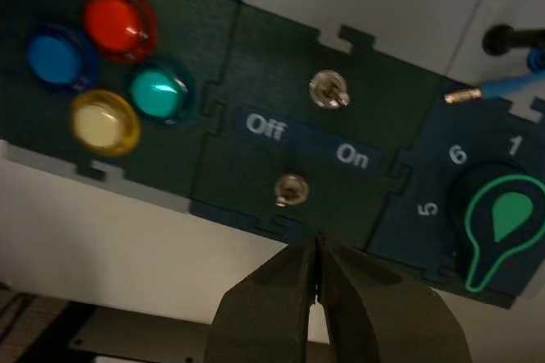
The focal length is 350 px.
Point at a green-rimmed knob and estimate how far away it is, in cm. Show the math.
Location: (500, 219)
Opposite edges: (458, 179), (518, 252)
Span in pixels = √((518 - 458)² + (252 - 179)²) = 94 px
True span ≈ 4.6 cm
Distance from the camera = focal length · true span / span in pixels = 350 · 4.6 / 94 = 17.1 cm
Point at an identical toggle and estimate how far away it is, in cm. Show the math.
Location: (330, 90)
Opposite edges: (322, 70), (333, 108)
Span in pixels = √((333 - 322)² + (108 - 70)²) = 40 px
True span ≈ 1.9 cm
Distance from the camera = focal length · true span / span in pixels = 350 · 1.9 / 40 = 16.6 cm
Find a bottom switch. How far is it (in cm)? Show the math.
Location: (290, 190)
Opposite edges: (274, 190), (308, 190)
Span in pixels = 308 - 274 = 34 px
True span ≈ 1.8 cm
Distance from the camera = focal length · true span / span in pixels = 350 · 1.8 / 34 = 18.5 cm
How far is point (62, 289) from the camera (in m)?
0.314
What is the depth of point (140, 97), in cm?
16.2
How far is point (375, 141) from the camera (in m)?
0.176
